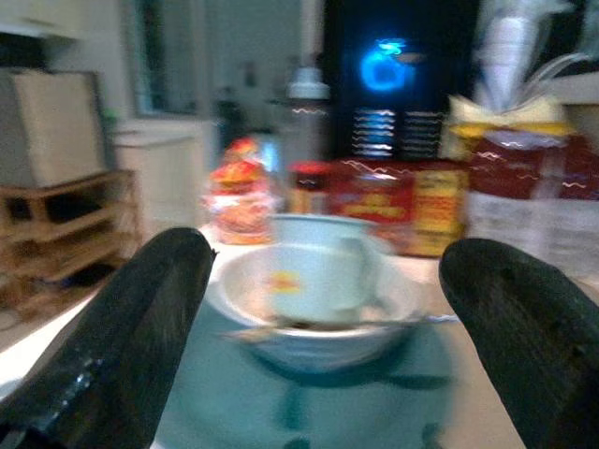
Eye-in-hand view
<question>What's the depth to the blue light seen at (386, 68)? Use a full sentence.</question>
<answer>In this image, the depth of the blue light seen at (386, 68) is roughly 25.7 inches.</answer>
<question>Checking: how far is pixel (368, 371) from my camera right now? Use a full sentence.</question>
<answer>From the viewpoint of this photo, pixel (368, 371) is 11.0 inches away.</answer>
<question>From where the camera stands, is pixel (349, 166) or pixel (293, 234) closer? Use a full sentence.</question>
<answer>When pixel (349, 166) and pixel (293, 234) are compared by distance to the camera, the closer is pixel (293, 234).</answer>
<question>How far into the scene is pixel (231, 365), counting from the camera? Use a full sentence.</question>
<answer>The distance between the lens and pixel (231, 365) is 11.4 inches.</answer>
<question>Find the real distance, not the image one, between pixel (349, 166) and the blue light seen at (386, 68). Use a full sentence.</question>
<answer>The direct distance between pixel (349, 166) and the blue light seen at (386, 68) works out to 9.7 inches.</answer>
